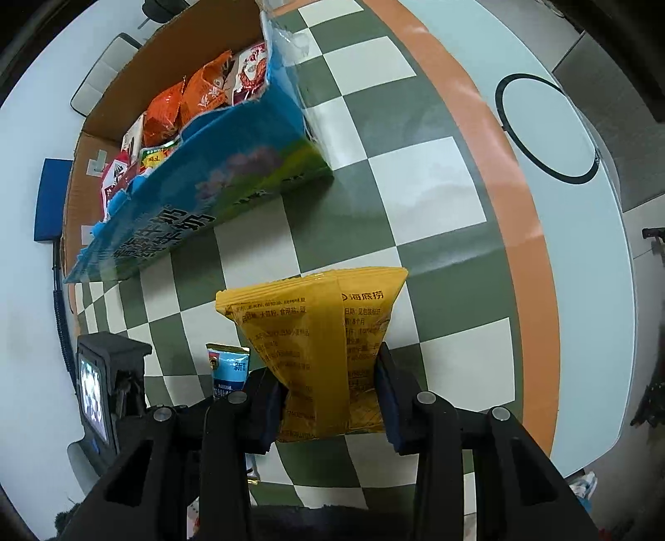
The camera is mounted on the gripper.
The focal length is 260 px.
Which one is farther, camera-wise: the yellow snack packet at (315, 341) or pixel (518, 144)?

Pixel (518, 144) is deeper.

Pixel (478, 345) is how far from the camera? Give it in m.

It's roughly 0.169 metres from the lens.

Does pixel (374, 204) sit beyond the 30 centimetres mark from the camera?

No.

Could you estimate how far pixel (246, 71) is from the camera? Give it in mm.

It's about 202 millimetres away.

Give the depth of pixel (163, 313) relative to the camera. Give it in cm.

About 26.6 centimetres from the camera.

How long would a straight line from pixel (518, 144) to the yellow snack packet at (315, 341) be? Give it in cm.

Around 22.7 centimetres.

